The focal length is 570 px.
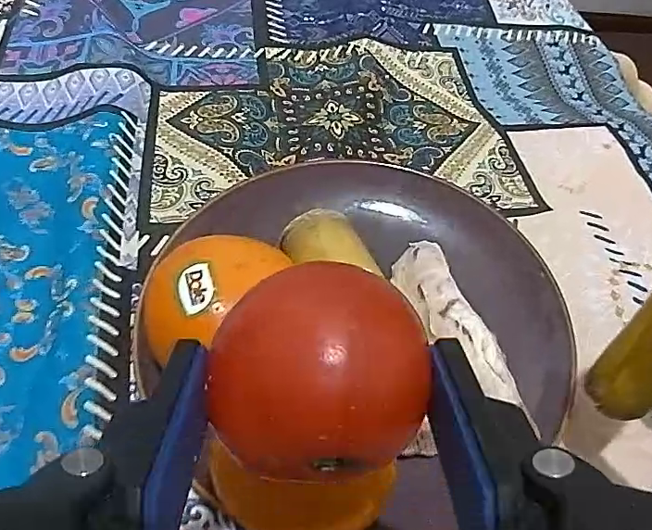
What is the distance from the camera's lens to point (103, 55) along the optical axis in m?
0.334

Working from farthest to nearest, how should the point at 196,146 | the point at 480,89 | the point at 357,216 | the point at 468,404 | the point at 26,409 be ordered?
the point at 480,89
the point at 196,146
the point at 357,216
the point at 26,409
the point at 468,404

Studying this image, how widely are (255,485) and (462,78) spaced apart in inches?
13.95

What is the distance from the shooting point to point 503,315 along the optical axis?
0.856ft

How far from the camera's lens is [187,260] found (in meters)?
0.204

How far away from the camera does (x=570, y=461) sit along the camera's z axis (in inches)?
3.05

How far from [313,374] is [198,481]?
0.125 metres

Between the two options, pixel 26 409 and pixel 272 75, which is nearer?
pixel 26 409

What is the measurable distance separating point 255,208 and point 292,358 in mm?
184

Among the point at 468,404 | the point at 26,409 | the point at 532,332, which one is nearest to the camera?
the point at 468,404

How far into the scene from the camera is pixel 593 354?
264 mm

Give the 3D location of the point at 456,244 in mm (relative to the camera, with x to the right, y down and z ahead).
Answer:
(65, -10, 281)

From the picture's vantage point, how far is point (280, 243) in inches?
10.67

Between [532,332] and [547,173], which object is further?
[547,173]

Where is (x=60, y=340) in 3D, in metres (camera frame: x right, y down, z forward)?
(-0.113, 0.034, 0.224)

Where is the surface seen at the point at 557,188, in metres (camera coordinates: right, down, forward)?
(0.149, -0.047, 0.344)

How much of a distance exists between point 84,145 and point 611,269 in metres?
0.305

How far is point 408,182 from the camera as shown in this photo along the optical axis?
292 mm

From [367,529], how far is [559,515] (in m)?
0.145

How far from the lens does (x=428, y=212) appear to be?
0.287 meters

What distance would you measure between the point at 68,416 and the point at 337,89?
0.900 ft

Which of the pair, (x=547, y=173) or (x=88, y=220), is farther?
(x=547, y=173)

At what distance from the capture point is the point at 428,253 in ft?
0.780
